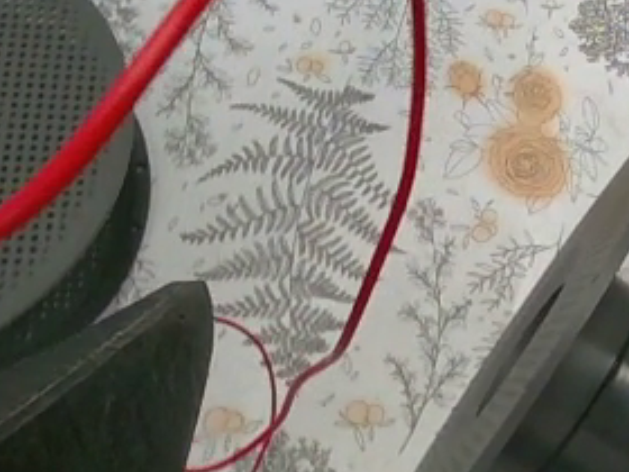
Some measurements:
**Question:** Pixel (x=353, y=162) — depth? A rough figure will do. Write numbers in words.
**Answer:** Forty-four centimetres.

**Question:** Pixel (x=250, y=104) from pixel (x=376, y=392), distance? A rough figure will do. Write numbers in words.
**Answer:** Fifteen centimetres.

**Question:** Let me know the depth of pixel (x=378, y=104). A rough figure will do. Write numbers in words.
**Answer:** Forty-five centimetres.

